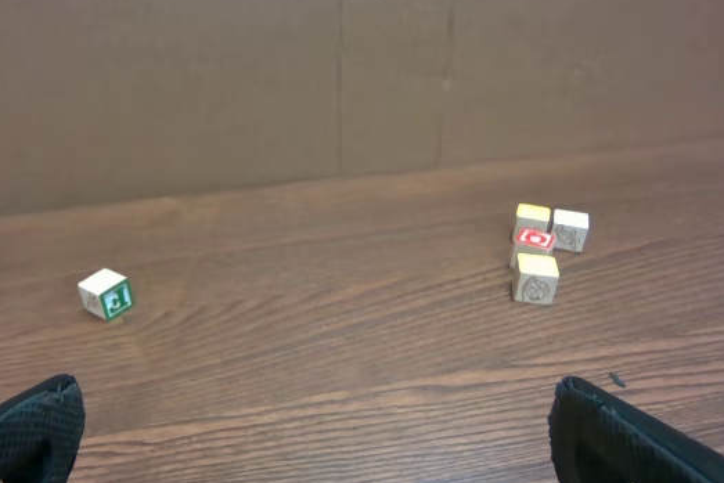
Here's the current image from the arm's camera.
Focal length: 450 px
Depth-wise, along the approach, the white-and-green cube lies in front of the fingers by 24.1cm.
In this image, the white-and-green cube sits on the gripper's left.
